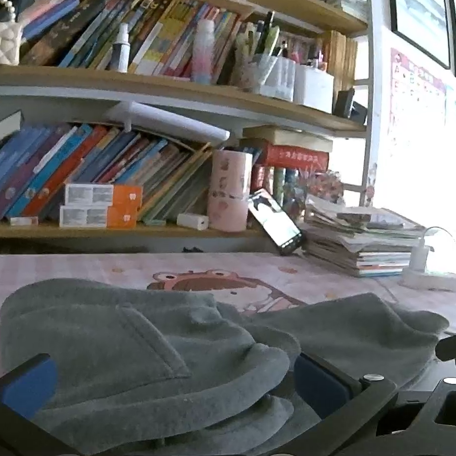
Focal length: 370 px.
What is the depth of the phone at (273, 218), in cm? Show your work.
True size ≈ 15.3 cm
Opposite edges: (255, 192), (295, 249)
Size in the image = sqrt((295 - 255)^2 + (249 - 192)^2) = 70 px
Depth = focal length * true size / size in the image = 370 * 15.3 / 70 = 80.9 cm
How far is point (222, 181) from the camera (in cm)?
70.1
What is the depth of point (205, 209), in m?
0.772
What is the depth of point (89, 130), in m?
0.650
